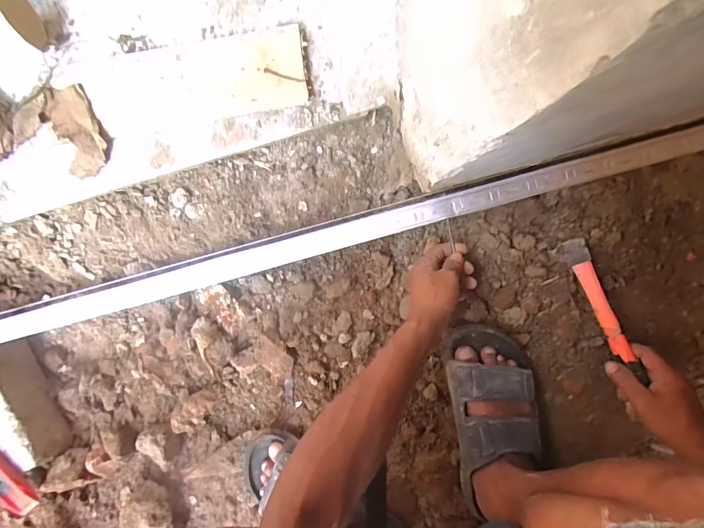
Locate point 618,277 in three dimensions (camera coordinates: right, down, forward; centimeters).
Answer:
(35.9, 1.8, 50.9)

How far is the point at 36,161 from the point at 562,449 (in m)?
0.792

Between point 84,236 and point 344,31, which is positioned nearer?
point 344,31

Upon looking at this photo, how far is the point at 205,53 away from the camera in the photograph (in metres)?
0.462

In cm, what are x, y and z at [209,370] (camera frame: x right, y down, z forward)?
(-21.3, 15.9, 56.5)

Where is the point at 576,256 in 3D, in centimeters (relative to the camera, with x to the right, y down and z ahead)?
(29.1, -1.0, 48.9)

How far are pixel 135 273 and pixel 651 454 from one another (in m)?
0.762

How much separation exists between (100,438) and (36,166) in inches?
15.20

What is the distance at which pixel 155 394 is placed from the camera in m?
0.581

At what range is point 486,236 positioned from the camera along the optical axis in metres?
0.527

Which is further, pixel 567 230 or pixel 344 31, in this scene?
pixel 567 230

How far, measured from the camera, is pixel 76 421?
0.610 meters

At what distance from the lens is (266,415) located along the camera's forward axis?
57.3cm

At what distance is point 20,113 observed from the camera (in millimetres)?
465

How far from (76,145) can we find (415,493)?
65.7cm

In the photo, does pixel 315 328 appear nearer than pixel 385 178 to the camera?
No

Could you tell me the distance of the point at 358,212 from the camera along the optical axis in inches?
20.18

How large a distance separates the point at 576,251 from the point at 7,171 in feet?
2.410

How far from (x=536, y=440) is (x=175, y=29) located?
674mm

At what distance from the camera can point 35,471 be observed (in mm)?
578

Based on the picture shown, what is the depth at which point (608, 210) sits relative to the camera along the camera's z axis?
0.507m
